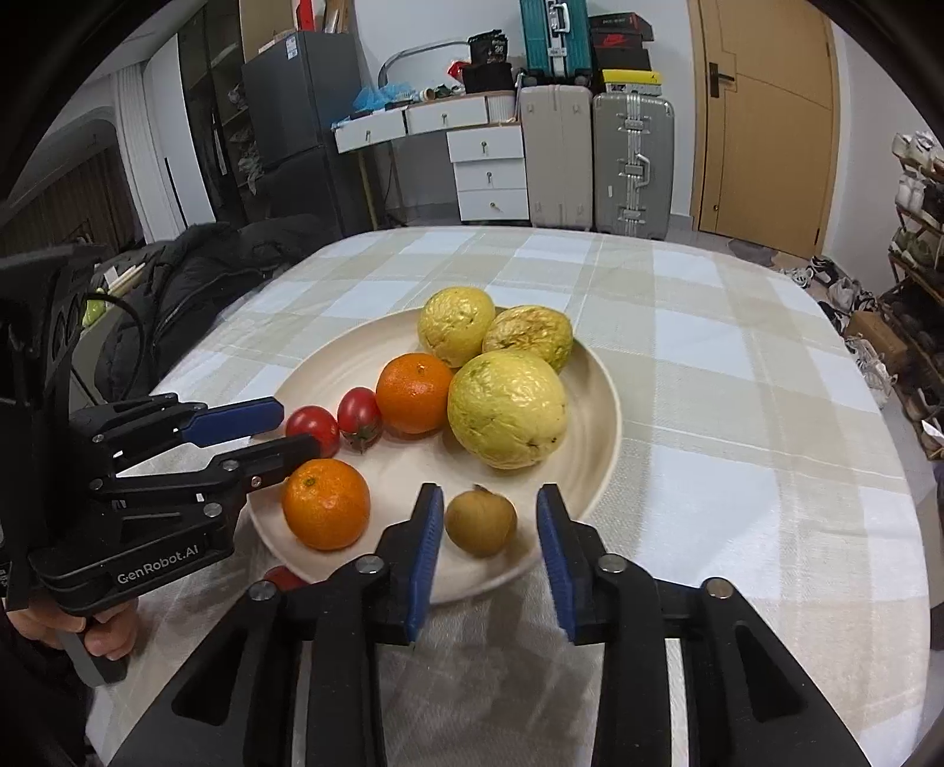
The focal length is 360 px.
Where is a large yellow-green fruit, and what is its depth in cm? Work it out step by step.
Location: (506, 411)
Opposite edges: (447, 409), (566, 409)
Size in the image = 566 − 447 = 119 px
Actual size ≈ 5.3 cm
Depth = focal length × actual size / size in the image = 360 × 5.3 / 119 = 16.0 cm
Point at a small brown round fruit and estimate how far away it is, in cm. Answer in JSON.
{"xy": [479, 517], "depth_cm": 13.8}
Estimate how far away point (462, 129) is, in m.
1.387
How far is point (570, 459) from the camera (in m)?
0.181
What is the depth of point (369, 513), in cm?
17.0
